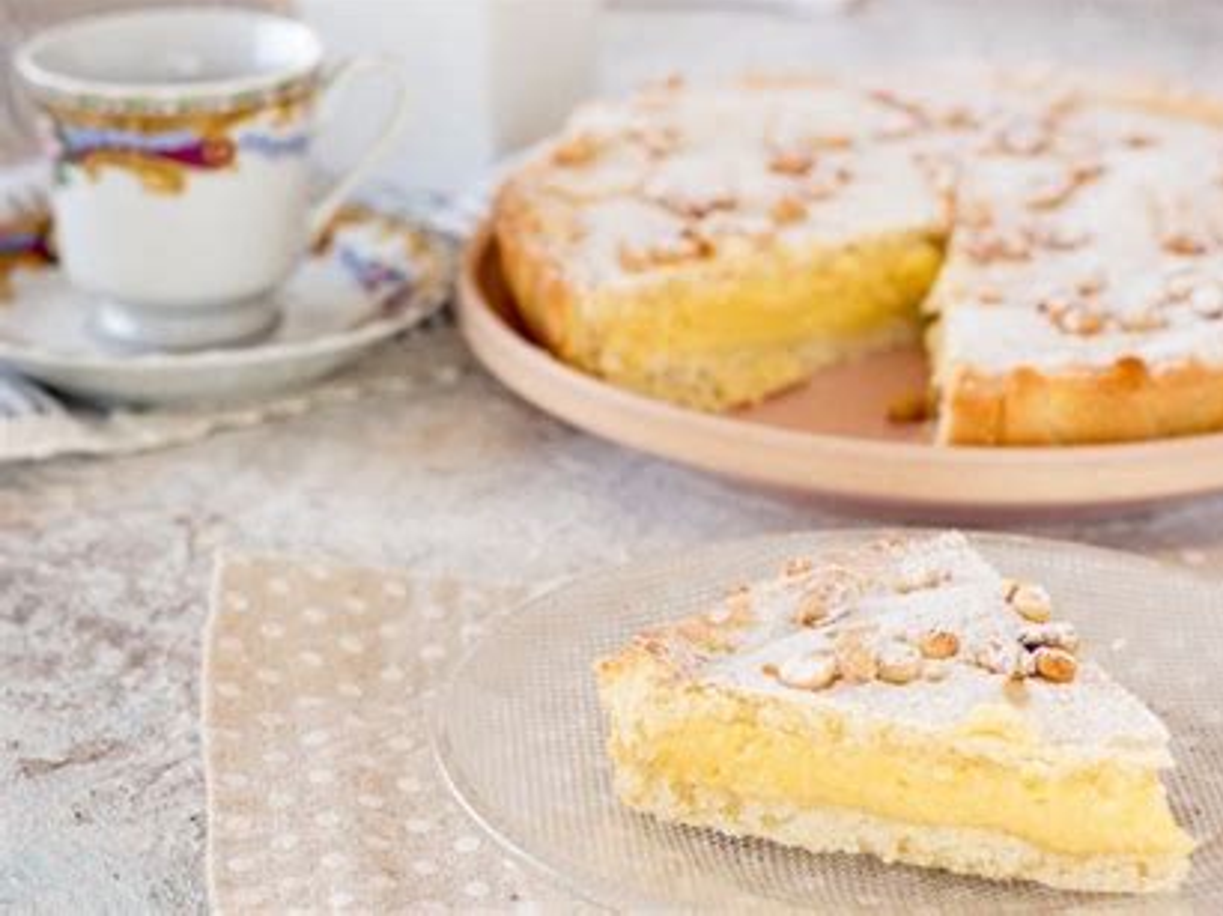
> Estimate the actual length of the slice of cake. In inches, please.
It's about 4.1 in long.
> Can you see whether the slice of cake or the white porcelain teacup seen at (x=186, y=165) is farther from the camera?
The white porcelain teacup is further away.
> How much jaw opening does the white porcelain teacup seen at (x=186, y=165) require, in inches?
Around 3.2 in across.
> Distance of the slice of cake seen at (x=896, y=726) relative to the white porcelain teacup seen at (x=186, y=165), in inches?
It's about 11.2 in.
